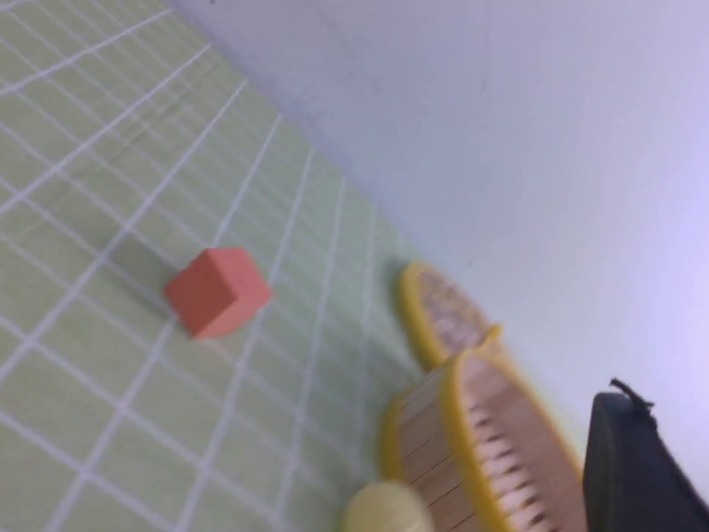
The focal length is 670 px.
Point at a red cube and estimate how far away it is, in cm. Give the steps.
Location: (219, 290)
Edge pixels: (181, 320), (254, 263)
Span in the image = √((254 − 181)² + (320 − 263)²) = 93 px
True span ≈ 5.0 cm
Distance from the camera = focal length × true span ÷ span in the image = 670 × 5.0 ÷ 93 = 36.0 cm
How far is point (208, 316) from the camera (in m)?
0.352
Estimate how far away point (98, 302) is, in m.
0.316
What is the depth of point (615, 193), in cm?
78.7
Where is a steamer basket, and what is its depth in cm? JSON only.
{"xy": [472, 445], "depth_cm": 40.0}
